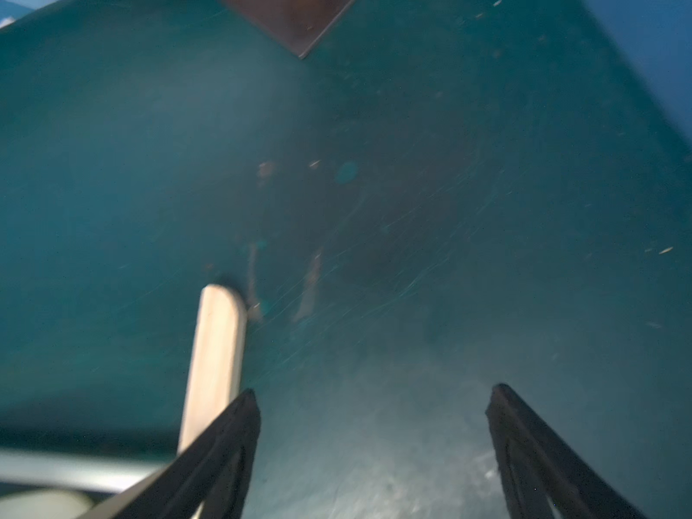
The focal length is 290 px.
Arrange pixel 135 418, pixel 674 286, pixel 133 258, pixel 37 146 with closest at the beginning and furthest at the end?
pixel 674 286 < pixel 135 418 < pixel 133 258 < pixel 37 146

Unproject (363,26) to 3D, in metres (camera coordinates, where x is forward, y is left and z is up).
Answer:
(0.264, -0.017, 0.207)

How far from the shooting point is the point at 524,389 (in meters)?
0.196

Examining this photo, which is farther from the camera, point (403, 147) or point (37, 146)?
point (37, 146)

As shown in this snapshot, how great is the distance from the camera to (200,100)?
281 millimetres

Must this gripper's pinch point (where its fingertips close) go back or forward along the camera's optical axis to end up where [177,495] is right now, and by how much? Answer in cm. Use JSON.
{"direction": "back", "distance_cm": 3.4}

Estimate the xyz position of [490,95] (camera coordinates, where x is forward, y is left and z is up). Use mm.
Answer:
(233, -124, 131)

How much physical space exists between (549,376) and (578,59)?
24.1 centimetres

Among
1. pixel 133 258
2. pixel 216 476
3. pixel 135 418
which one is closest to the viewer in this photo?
pixel 216 476

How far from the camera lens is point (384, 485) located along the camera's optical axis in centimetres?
20.0

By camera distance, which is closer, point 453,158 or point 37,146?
point 453,158

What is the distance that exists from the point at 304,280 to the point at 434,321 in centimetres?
10.3

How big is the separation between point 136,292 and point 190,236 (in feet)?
0.197

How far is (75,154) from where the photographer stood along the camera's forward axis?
29.3 cm

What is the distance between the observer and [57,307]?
0.868 ft

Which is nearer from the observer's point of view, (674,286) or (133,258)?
(674,286)

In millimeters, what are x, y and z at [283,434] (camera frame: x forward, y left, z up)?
(217, 44, -115)

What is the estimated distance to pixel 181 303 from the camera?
247 millimetres

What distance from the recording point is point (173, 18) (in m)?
0.307

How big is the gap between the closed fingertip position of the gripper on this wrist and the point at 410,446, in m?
0.132

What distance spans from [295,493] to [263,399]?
61 millimetres

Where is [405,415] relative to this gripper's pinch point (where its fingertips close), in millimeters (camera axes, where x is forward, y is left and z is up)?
(108, -35, -55)

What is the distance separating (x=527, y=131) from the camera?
8.75 inches

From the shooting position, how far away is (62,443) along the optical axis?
0.241m

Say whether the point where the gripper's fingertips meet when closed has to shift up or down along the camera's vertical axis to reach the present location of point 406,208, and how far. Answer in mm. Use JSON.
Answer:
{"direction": "up", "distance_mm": 84}

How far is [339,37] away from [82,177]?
0.270 metres

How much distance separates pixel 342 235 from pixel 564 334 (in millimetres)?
174
